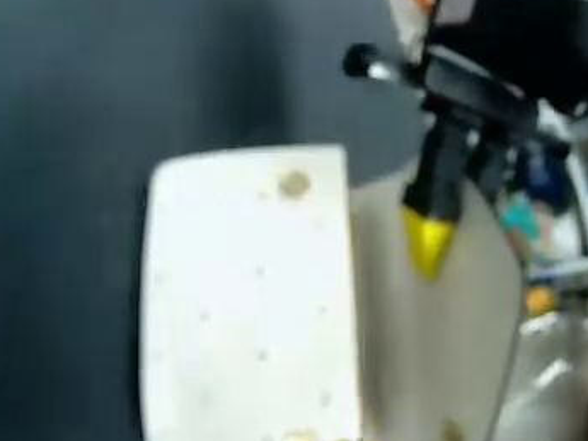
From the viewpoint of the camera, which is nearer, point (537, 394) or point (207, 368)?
point (207, 368)

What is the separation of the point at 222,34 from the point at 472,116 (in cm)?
30.2

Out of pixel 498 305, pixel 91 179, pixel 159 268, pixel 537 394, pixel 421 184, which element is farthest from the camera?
pixel 537 394

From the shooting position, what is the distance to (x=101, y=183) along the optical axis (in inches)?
9.60

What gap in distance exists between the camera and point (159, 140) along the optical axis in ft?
0.926

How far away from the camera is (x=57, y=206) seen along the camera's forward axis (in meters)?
0.219

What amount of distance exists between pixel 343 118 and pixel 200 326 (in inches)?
12.50

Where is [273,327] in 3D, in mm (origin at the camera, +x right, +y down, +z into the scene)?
(-12, 57, 187)

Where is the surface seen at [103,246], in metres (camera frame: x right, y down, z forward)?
(-0.135, 0.011, 0.231)

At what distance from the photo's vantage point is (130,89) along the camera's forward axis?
280 millimetres

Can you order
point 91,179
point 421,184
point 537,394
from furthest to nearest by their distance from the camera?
point 537,394
point 91,179
point 421,184

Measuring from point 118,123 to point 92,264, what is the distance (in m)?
0.115

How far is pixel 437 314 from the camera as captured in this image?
182mm

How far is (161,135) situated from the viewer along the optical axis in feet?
0.934

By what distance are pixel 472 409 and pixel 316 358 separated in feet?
0.281

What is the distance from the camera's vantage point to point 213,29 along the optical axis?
35.5cm

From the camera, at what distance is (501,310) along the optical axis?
14.2 cm

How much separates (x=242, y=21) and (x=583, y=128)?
9.688ft

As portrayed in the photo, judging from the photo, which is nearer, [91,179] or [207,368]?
[207,368]

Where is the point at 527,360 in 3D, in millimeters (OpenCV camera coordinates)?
(1901, 1075, 2352)

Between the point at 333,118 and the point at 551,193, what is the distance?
2.613 m

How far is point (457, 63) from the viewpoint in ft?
0.467

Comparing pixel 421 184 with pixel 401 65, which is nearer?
pixel 401 65
